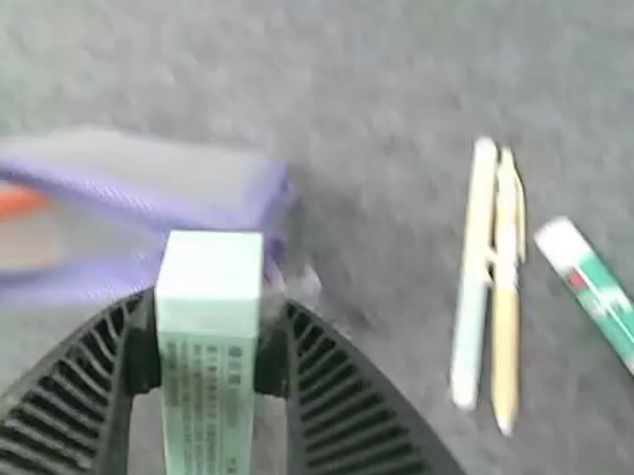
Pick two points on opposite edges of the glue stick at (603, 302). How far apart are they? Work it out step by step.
Actual size ~ 1.9 cm
Edge pixels: (589, 314), (623, 288)
Size in pixels = sqrt((623 - 589)**2 + (314 - 288)**2) = 43 px
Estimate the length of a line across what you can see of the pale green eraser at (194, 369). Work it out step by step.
Actual size ~ 1.8 cm
Edge pixels: (160, 367), (254, 373)
Size in pixels = sqrt((254 - 160)**2 + (373 - 367)**2) = 94 px
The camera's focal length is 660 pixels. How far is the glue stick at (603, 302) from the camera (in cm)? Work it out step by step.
Distance = focal length * actual size / size in pixels = 660 * 1.9 / 43 = 29.2 cm
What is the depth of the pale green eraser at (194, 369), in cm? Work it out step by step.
Distance = focal length * actual size / size in pixels = 660 * 1.8 / 94 = 12.6 cm
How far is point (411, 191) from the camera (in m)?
0.369
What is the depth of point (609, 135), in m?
0.364
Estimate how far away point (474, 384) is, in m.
0.319
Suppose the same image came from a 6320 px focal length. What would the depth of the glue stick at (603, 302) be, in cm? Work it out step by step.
Distance = focal length * actual size / size in pixels = 6320 * 1.9 / 43 = 279.3 cm
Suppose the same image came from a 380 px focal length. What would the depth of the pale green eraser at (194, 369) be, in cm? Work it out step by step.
Distance = focal length * actual size / size in pixels = 380 * 1.8 / 94 = 7.3 cm
